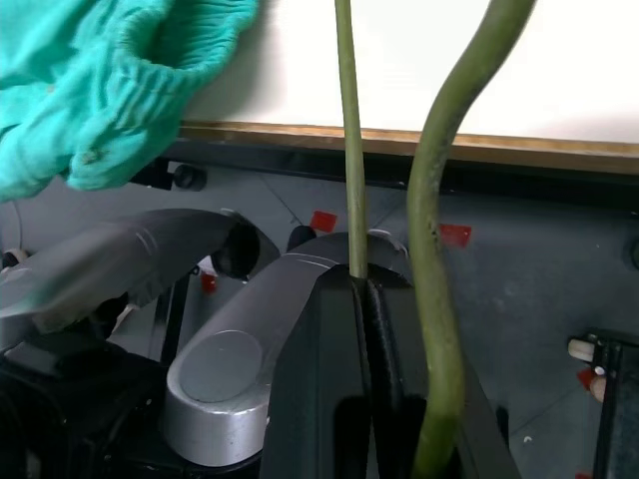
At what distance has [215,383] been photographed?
214 mm

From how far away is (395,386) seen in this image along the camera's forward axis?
0.199 feet

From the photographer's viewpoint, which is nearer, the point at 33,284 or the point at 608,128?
the point at 608,128

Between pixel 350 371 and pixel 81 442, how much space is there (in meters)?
0.225

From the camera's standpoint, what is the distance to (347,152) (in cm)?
8.5

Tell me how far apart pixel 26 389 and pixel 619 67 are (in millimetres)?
326

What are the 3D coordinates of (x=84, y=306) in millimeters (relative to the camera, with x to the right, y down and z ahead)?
(-195, 57, 331)

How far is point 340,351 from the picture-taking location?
0.063 meters

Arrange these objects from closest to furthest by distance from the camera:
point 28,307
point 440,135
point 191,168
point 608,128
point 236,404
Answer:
point 440,135
point 608,128
point 236,404
point 28,307
point 191,168

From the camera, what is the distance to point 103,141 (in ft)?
0.564

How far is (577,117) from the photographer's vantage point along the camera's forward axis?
0.455 ft

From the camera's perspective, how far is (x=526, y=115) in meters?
0.145

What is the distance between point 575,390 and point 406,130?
2.517 ft

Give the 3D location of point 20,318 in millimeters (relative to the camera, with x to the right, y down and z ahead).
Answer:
(-219, 59, 290)

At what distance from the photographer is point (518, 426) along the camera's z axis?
741 millimetres

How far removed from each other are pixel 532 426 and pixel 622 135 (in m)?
0.775

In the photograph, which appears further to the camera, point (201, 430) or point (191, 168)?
point (191, 168)

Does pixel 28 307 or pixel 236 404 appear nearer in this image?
pixel 236 404

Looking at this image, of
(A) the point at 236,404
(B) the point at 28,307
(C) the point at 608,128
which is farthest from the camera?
(B) the point at 28,307

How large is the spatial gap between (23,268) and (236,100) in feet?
0.868

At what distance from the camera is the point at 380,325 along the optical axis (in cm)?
7.0

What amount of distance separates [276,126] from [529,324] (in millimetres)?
730

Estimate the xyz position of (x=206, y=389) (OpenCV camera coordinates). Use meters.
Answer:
(-0.059, 0.081, 0.212)
